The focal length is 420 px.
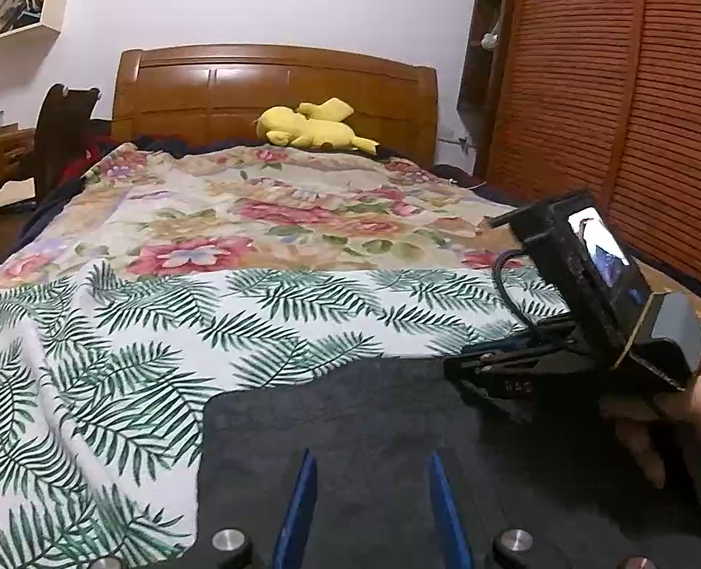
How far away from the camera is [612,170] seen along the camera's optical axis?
3.454ft

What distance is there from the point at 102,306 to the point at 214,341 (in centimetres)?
16.7

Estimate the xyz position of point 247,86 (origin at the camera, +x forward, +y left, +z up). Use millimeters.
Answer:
(1623, 440, 859)

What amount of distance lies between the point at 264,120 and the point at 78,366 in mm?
1406

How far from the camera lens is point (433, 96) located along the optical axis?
190.7 centimetres

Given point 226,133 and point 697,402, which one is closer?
point 697,402

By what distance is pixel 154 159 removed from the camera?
1324 mm

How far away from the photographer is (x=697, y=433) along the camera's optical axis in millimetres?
162

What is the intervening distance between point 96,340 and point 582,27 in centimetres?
160.3

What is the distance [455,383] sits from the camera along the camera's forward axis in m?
0.29

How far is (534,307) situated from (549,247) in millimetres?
442

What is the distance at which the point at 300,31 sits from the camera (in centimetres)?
166.8

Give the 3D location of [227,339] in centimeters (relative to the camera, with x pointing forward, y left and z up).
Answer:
(42.5, 12.9, -5.4)

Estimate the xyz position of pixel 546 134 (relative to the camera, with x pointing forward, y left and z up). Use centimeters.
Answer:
(134.7, -69.4, 57.4)

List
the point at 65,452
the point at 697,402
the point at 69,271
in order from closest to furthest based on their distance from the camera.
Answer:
1. the point at 697,402
2. the point at 65,452
3. the point at 69,271

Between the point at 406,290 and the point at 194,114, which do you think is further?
the point at 194,114

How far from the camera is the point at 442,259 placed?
74.6cm

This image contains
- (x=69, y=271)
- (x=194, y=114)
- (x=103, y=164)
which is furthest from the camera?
(x=194, y=114)

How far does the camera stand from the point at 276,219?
888mm

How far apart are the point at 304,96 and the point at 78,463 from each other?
1752 mm

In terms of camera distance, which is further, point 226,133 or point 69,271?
point 226,133

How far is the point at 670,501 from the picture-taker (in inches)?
7.04

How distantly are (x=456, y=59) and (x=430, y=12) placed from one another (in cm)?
29.0
